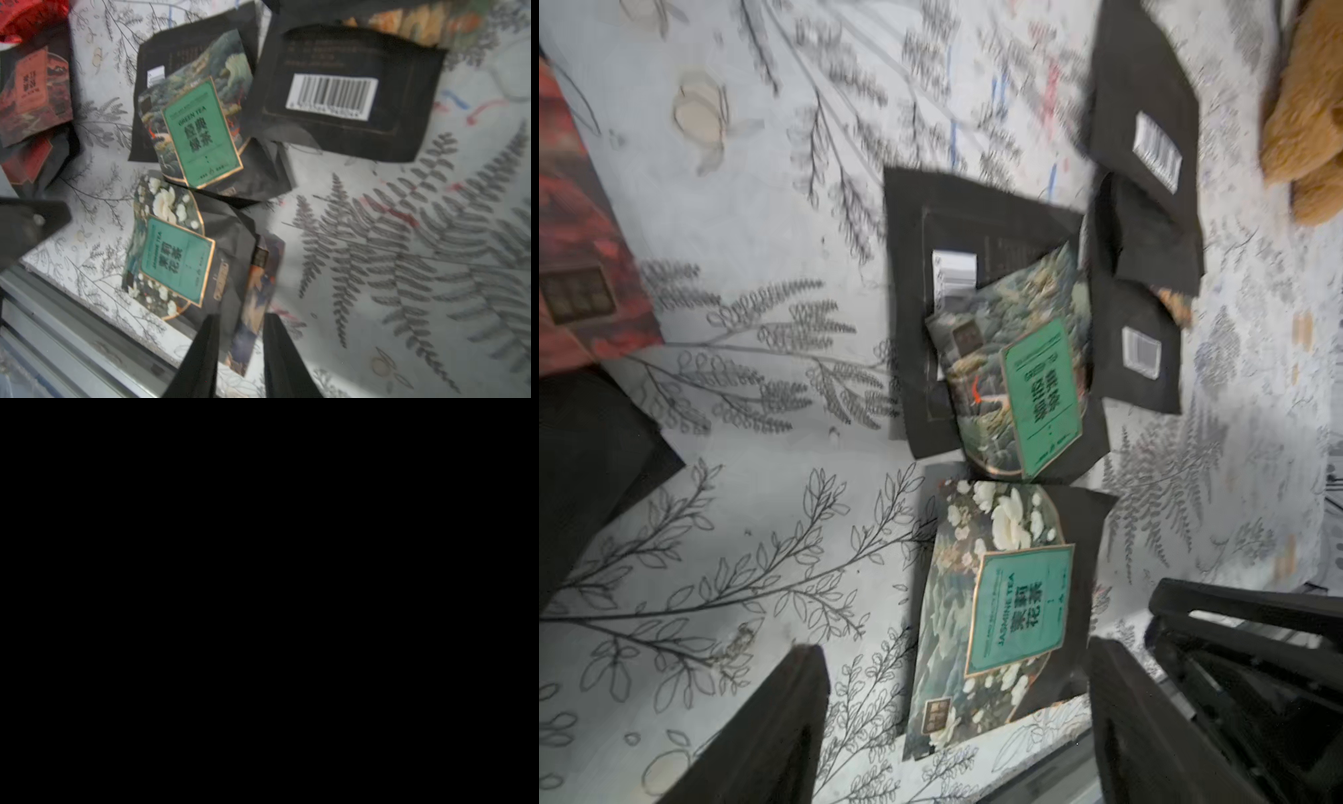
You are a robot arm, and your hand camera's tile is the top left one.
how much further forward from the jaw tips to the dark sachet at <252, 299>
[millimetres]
25 millimetres
